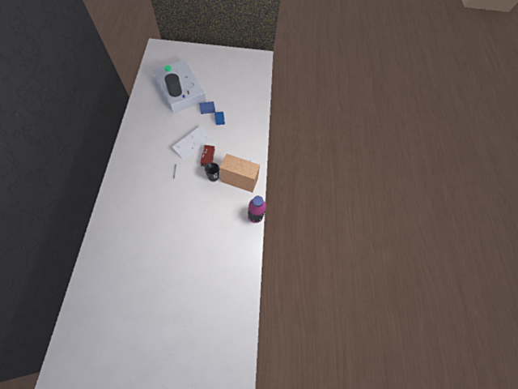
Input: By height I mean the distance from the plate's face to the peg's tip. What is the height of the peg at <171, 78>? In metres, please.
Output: 0.062
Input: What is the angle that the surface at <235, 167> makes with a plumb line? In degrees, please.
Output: 89
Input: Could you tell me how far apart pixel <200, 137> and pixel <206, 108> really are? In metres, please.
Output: 0.125
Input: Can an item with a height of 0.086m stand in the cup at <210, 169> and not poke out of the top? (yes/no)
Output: No
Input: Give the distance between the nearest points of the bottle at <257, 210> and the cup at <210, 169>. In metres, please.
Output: 0.145
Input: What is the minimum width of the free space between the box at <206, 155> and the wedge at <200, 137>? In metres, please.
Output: 0.015
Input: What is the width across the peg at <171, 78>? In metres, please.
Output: 0.049
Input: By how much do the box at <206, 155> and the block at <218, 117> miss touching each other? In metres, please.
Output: 0.105
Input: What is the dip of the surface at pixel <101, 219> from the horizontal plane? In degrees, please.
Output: 0
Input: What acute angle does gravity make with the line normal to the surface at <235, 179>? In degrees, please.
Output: 90
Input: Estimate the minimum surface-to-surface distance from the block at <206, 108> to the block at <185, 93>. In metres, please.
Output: 0.013
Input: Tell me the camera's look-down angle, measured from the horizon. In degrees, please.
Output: 65
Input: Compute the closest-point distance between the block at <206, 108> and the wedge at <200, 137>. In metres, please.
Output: 0.070
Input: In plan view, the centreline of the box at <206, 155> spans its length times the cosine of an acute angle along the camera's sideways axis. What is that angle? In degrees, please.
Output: 84
